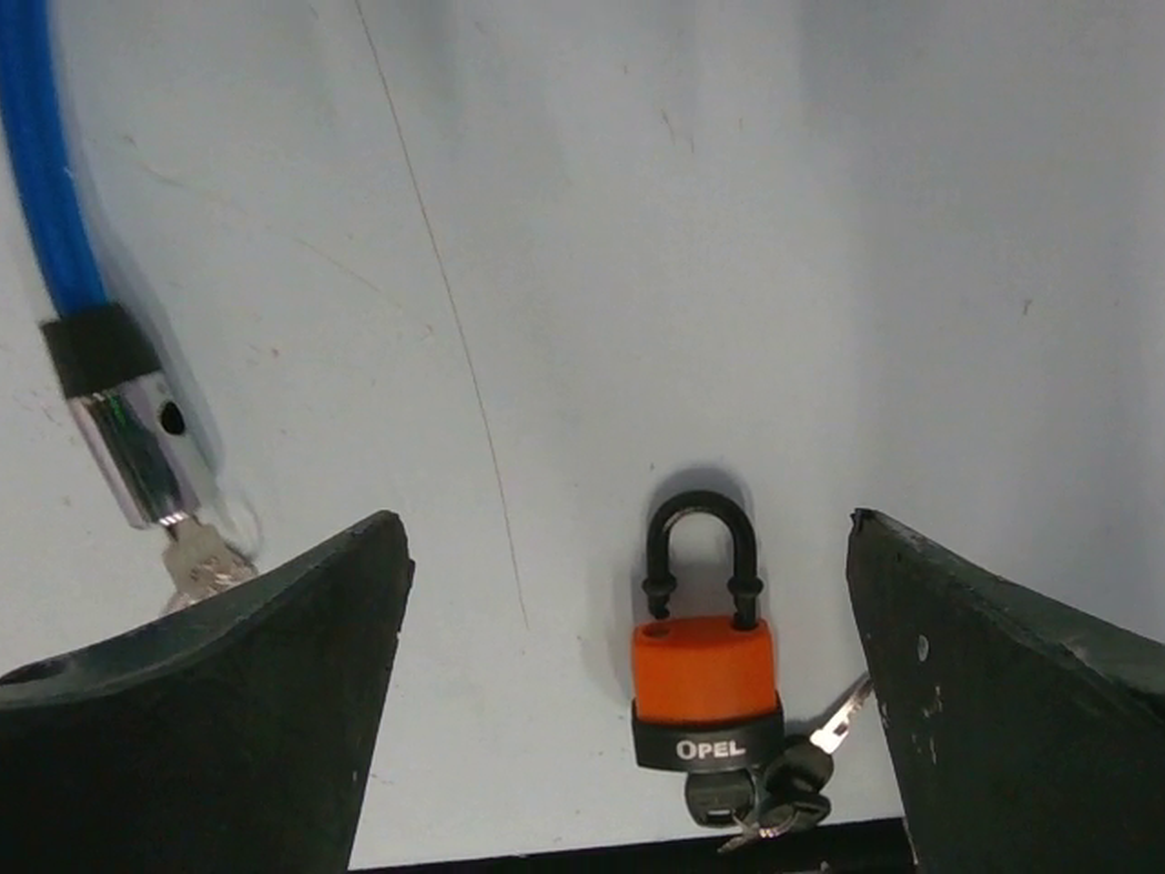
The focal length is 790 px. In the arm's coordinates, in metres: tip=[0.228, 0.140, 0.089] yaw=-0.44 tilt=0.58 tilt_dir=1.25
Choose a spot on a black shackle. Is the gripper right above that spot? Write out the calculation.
Black shackle: pixel (696, 501)
Where the gripper would land: (650, 419)
Offset right in the image ≈ 0.014 m
Offset up in the image ≈ -0.024 m
Image right, in the arm's axes = (cos(yaw), sin(yaw)) = (cos(-0.44), sin(-0.44)) = (0.905, -0.426)
Image up, in the arm's axes = (-sin(yaw), cos(yaw)) = (0.426, 0.905)
Move = offset right · image right + offset up · image up = 0.014 · (0.905, -0.426) + (-0.024) · (0.426, 0.905) = (0.002, -0.028) m
Target = tip + move = (0.228, 0.140) + (0.002, -0.028) = (0.230, 0.112) m
Distance to move = √(0.002² + (-0.028)²) = 0.028 m
Lined up (within 0.02 m)? 0.028 ≥ 0.02, so no
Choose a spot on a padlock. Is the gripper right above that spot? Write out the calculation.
Padlock: pixel (707, 723)
Where the gripper would land: (650, 419)
Offset right in the image ≈ 0.018 m
Offset up in the image ≈ -0.088 m
Image right, in the arm's axes = (cos(yaw), sin(yaw)) = (cos(-0.44), sin(-0.44)) = (0.905, -0.426)
Image up, in the arm's axes = (-sin(yaw), cos(yaw)) = (0.426, 0.905)
Move = offset right · image right + offset up · image up = 0.018 · (0.905, -0.426) + (-0.088) · (0.426, 0.905) = (-0.021, -0.087) m
Target = tip + move = (0.228, 0.140) + (-0.021, -0.087) = (0.207, 0.053) m
Distance to move = √((-0.021)² + (-0.087)²) = 0.089 m
Lined up (within 0.02 m)? 0.089 ≥ 0.02, so no
